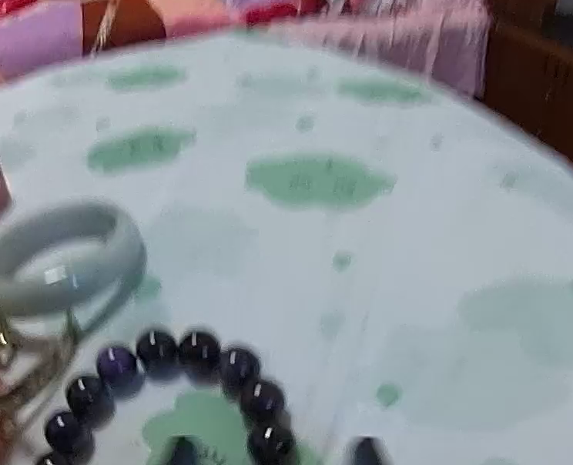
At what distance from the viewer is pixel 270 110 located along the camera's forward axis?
11.42 inches

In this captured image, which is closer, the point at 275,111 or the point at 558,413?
the point at 558,413

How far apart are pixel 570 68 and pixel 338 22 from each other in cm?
68.4

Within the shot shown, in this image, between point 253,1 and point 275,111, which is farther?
point 253,1

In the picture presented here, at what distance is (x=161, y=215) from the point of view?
0.210 metres

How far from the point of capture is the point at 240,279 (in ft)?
0.576

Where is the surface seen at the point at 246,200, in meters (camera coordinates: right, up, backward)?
(-0.018, 0.015, -0.216)

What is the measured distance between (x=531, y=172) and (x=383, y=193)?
0.294 feet

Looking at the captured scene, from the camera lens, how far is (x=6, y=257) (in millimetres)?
181

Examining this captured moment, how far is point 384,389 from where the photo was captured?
134 millimetres

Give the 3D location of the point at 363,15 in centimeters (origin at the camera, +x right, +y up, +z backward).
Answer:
(20.8, 60.3, -119.1)

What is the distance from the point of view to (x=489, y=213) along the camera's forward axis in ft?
0.662

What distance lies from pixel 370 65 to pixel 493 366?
28.1 centimetres

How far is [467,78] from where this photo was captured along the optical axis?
4.541 feet

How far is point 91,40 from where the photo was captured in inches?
33.80

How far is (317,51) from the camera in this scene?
386mm

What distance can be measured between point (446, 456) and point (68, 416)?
0.361 ft

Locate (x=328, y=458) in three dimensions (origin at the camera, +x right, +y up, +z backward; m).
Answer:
(0.012, -0.061, -0.117)

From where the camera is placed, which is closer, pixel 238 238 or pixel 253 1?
pixel 238 238

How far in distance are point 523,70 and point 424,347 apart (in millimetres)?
1455

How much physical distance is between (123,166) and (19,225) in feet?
0.237

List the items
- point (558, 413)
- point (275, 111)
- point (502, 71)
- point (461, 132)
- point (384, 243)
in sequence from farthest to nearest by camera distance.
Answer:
point (502, 71) → point (275, 111) → point (461, 132) → point (384, 243) → point (558, 413)

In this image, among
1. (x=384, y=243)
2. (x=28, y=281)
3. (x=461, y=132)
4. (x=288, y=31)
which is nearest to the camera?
(x=28, y=281)
